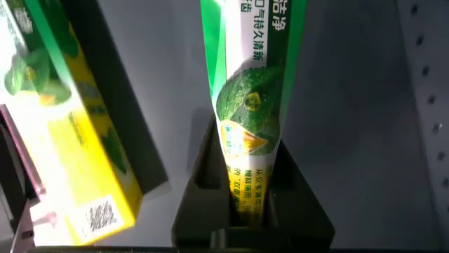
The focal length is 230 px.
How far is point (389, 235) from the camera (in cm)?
20.9
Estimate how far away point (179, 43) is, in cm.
16.5
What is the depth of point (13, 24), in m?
0.107
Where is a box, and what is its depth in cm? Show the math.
Location: (50, 97)
Edges: (19, 133), (101, 98)
Apparent size = √((101 − 19)² + (133 − 98)²) = 89 px
Real size ≈ 4.8 cm
Depth = focal length × real size ÷ apparent size = 230 × 4.8 ÷ 89 = 12.4 cm
